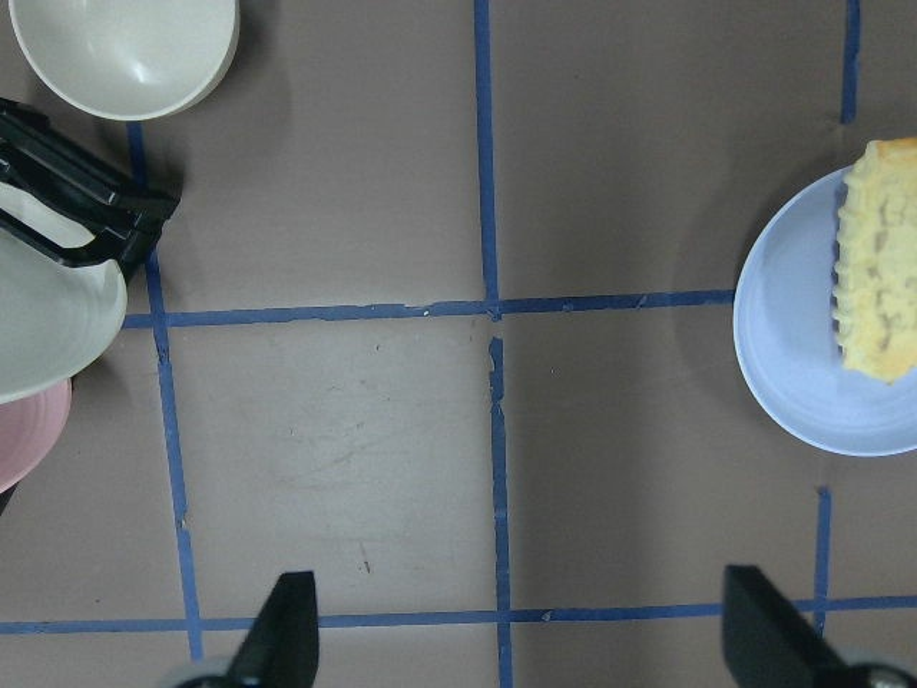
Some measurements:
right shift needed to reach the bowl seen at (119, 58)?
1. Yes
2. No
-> 2.
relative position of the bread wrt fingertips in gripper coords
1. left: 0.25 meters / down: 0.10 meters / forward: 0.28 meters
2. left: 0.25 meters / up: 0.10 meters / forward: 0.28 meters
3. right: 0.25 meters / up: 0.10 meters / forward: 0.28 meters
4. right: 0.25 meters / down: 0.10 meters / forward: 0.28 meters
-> 3.
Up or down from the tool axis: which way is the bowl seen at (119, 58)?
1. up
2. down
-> 1.
